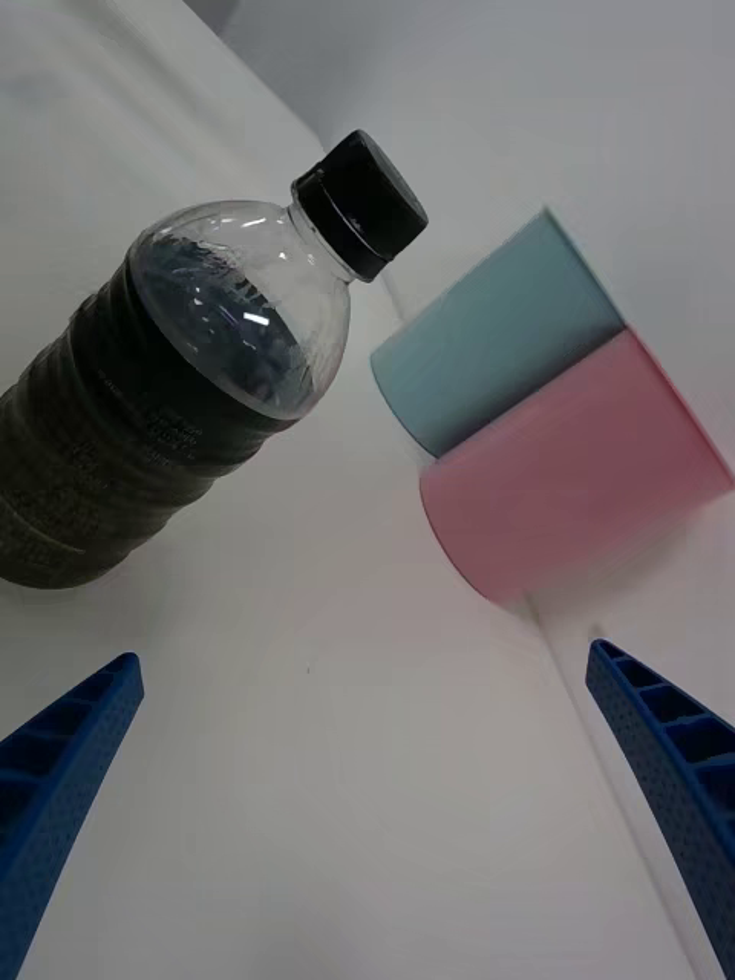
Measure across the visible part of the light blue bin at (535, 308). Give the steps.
Real size ≈ 21.7 cm
Edges: (390, 405), (587, 267)
Size in the image = √((587 − 390)² + (405 − 267)²) = 241 px
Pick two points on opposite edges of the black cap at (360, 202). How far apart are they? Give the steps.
Real size ≈ 3.0 cm
Edges: (324, 160), (400, 250)
Size in the image = √((400 − 324)² + (250 − 160)²) = 118 px
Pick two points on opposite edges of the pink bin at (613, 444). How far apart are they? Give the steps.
Real size ≈ 21.9 cm
Edges: (452, 560), (685, 404)
Size in the image = √((685 − 452)² + (560 − 404)²) = 280 px
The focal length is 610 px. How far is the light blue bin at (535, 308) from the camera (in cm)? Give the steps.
Distance = focal length × real size ÷ size in the image = 610 × 21.7 ÷ 241 = 54.9 cm
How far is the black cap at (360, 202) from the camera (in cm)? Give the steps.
Distance = focal length × real size ÷ size in the image = 610 × 3.0 ÷ 118 = 15.5 cm
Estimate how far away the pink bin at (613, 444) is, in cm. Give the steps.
Distance = focal length × real size ÷ size in the image = 610 × 21.9 ÷ 280 = 47.7 cm
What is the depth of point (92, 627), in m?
0.231
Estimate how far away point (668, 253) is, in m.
0.626
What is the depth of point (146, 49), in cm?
59.8
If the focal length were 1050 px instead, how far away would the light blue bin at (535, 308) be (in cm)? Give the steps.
Distance = focal length × real size ÷ size in the image = 1050 × 21.7 ÷ 241 = 94.5 cm
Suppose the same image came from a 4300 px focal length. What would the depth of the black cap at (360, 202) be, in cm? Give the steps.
Distance = focal length × real size ÷ size in the image = 4300 × 3.0 ÷ 118 = 109.3 cm
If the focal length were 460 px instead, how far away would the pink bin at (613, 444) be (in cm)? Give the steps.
Distance = focal length × real size ÷ size in the image = 460 × 21.9 ÷ 280 = 36.0 cm
